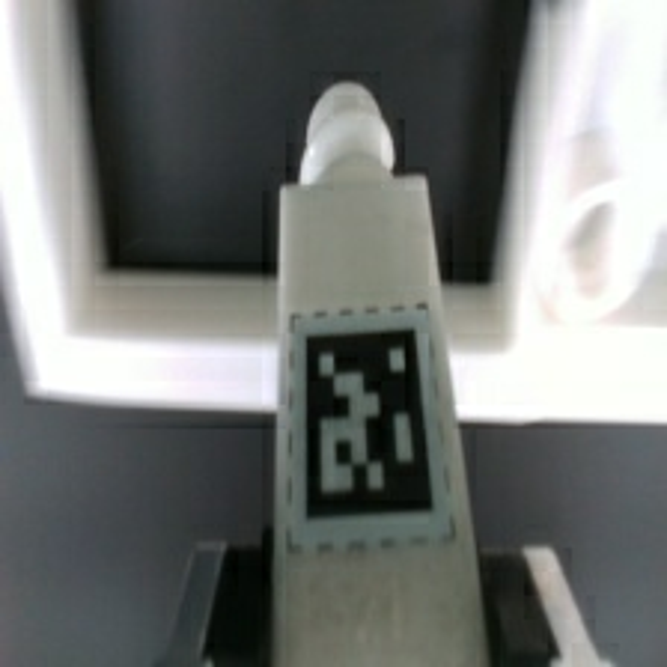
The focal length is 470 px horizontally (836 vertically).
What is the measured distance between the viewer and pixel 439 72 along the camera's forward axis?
187 millimetres

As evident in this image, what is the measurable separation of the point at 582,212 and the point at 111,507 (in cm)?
26.0

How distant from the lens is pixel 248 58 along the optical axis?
0.189 metres

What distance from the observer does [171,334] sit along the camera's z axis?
19.6 cm

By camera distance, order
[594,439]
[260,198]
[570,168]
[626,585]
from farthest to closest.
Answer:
[626,585]
[594,439]
[260,198]
[570,168]

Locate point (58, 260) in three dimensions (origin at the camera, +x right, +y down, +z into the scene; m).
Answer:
(-0.113, -0.015, 0.190)

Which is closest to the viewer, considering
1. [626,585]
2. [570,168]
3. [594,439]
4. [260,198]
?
[570,168]

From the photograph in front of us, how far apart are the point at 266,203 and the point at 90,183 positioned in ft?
0.248

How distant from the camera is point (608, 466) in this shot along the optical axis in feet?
0.804

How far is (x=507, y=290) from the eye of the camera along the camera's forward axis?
20.1cm

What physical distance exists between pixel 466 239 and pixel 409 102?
0.044m

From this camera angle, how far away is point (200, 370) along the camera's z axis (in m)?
0.199

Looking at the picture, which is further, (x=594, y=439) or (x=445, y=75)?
(x=594, y=439)

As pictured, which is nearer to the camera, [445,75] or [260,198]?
[445,75]

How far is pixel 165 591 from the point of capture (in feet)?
0.978

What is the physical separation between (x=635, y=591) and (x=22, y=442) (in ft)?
1.158

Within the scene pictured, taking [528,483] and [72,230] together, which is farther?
[528,483]

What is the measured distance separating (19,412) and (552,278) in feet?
0.887

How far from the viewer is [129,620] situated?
1.018ft

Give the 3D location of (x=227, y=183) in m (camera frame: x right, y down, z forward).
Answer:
(-0.048, -0.036, 0.206)

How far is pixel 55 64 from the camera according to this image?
18.0cm

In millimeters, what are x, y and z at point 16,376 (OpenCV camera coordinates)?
(-170, 14, 249)

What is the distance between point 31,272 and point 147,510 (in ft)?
0.377
